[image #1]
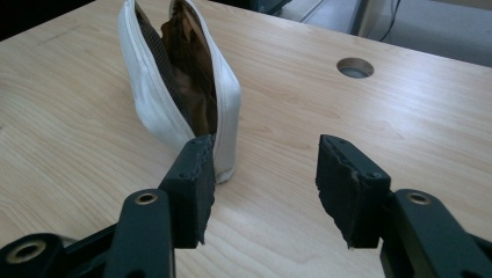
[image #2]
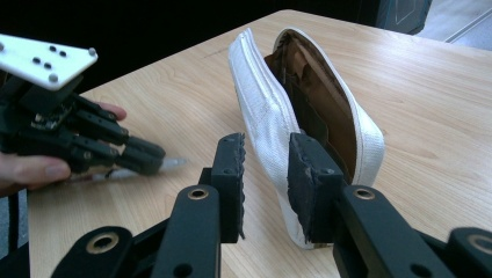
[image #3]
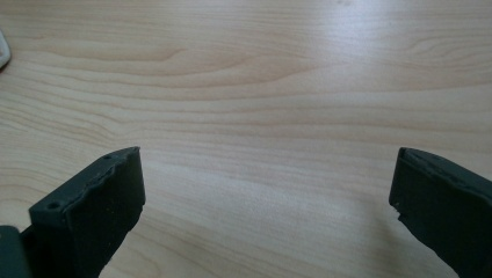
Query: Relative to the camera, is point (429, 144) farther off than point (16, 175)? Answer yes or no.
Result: no
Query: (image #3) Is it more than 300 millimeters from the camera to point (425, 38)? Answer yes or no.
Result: no
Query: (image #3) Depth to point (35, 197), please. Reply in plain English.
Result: Estimated at 133 millimeters.
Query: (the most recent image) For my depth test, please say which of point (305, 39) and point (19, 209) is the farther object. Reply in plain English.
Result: Point (305, 39) is farther.
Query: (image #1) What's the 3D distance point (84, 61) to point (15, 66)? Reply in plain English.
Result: Somewhere around 103 millimeters.
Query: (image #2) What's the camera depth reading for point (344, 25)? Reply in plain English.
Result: Roughly 502 millimeters.
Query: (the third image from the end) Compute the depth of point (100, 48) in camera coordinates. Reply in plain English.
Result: Looks like 410 millimeters.
